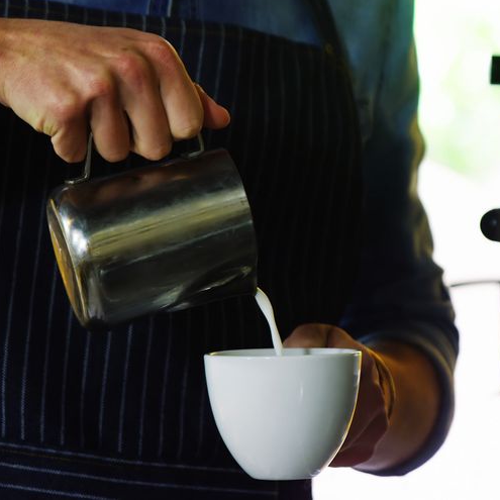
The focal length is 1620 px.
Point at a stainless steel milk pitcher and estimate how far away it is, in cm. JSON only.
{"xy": [154, 238], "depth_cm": 96.3}
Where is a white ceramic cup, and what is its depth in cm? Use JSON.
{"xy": [283, 407], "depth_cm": 94.0}
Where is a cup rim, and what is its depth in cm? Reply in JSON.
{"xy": [284, 354], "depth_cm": 101.3}
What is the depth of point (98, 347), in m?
1.195
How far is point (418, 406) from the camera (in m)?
1.281
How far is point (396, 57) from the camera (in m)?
1.445
